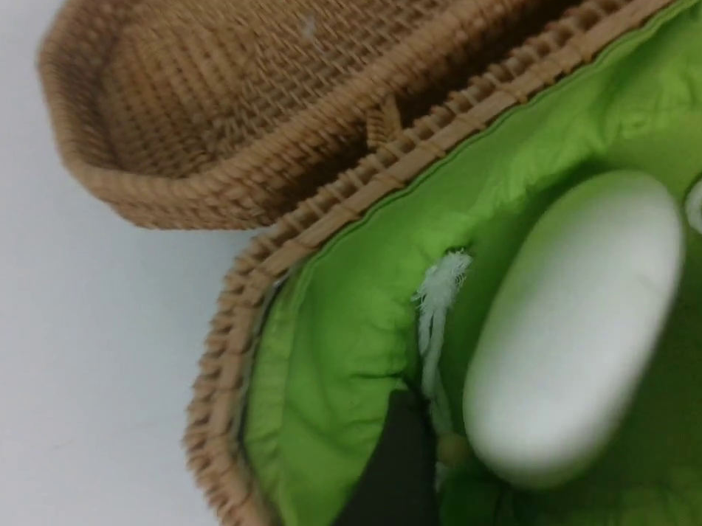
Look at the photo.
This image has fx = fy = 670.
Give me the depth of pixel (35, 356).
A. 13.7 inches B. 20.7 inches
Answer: A
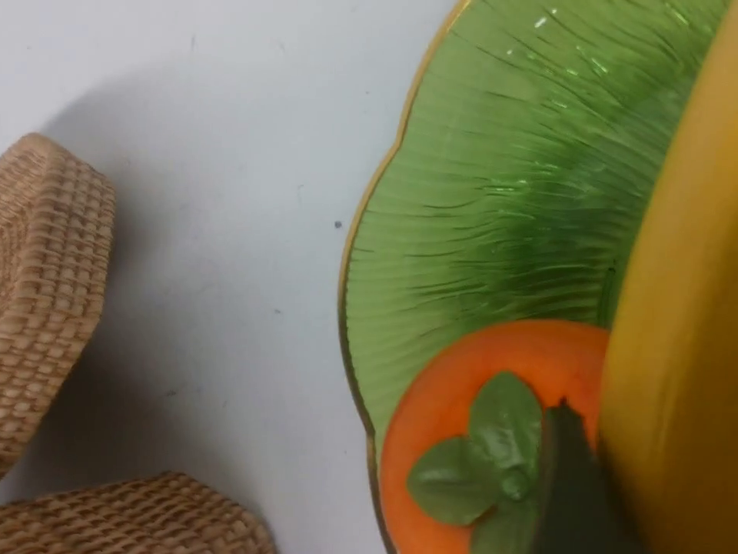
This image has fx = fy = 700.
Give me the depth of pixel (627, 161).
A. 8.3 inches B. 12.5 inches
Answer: A
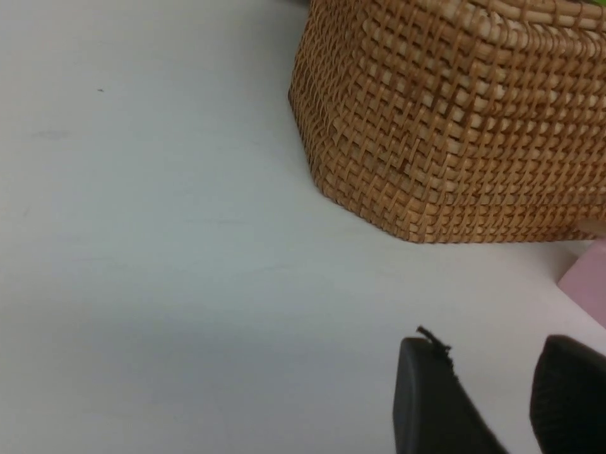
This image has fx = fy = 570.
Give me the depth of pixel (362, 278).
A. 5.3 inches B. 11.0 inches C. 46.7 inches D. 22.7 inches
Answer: B
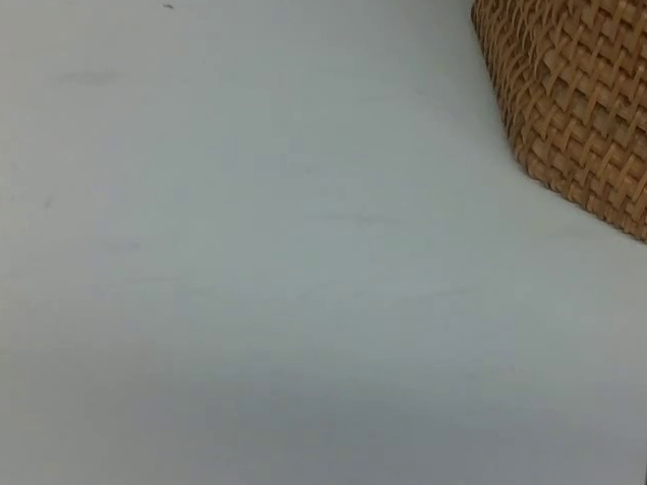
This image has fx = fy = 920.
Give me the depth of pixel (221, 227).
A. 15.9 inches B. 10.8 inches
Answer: B
